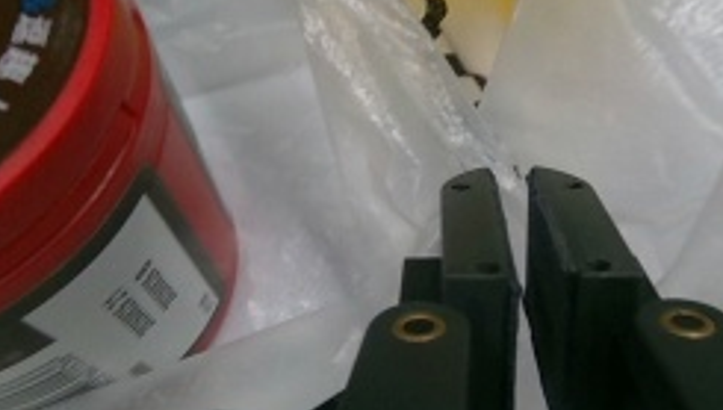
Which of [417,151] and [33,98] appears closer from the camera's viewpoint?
[33,98]

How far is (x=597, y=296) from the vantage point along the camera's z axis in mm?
72

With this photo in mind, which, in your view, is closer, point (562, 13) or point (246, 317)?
point (246, 317)

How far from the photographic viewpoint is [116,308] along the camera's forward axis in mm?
98

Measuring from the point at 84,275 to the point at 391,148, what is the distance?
69 mm

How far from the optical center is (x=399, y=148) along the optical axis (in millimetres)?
138

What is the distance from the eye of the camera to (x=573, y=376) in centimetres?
7.4

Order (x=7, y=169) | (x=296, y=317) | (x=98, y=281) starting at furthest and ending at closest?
(x=296, y=317), (x=98, y=281), (x=7, y=169)

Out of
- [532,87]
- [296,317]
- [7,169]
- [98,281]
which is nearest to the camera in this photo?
[7,169]

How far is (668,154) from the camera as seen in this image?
15.7cm

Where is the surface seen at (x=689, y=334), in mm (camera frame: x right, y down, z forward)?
(34, 14, 63)

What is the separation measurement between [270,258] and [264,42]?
0.056 m

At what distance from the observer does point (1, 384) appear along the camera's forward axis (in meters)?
0.095

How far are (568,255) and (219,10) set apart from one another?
4.74 inches

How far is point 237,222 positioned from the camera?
14.5 cm

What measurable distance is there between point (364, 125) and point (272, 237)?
1.24 inches

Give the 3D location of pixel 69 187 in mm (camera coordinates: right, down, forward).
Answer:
(-32, -2, 76)

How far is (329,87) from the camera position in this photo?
0.487 feet

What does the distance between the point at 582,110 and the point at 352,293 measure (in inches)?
3.28

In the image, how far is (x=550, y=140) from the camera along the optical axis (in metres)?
0.161

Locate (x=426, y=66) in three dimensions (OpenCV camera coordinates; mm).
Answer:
(15, -31, 141)

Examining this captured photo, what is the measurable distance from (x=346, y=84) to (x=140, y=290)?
0.067 meters
